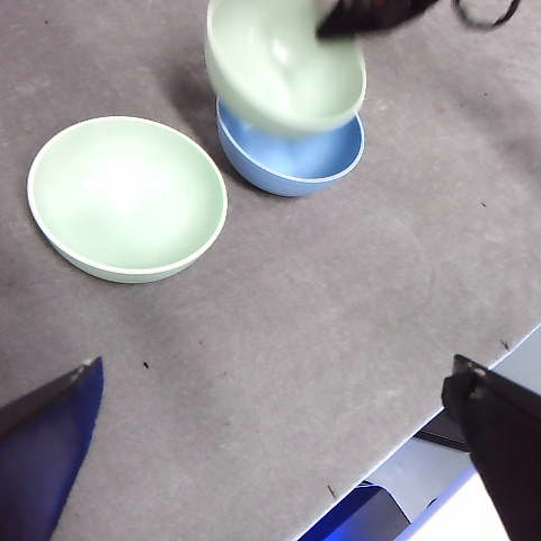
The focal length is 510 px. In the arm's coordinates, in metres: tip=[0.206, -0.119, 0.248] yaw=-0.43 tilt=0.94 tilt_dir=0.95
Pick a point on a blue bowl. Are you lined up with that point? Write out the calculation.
Blue bowl: pixel (263, 151)
Where the gripper would land if lowered straight down: (183, 503)
Error right in the image ≈ 0.045 m
Error up in the image ≈ 0.309 m
Image right, in the arm's axes = (cos(yaw), sin(yaw)) = (cos(-0.43), sin(-0.43)) = (0.909, -0.417)
Image up, in the arm's axes = (-sin(yaw), cos(yaw)) = (0.417, 0.909)
Move = error right · image right + error up · image up = 0.045 · (0.909, -0.417) + 0.309 · (0.417, 0.909) = (0.170, 0.262) m
Goal = tip + move = (0.206, -0.119) + (0.170, 0.262) = (0.376, 0.143) m
Length of the move = √(0.170² + 0.262²) = 0.312 m
Lined up (within 0.02 m)? 0.312 ≥ 0.02, so no
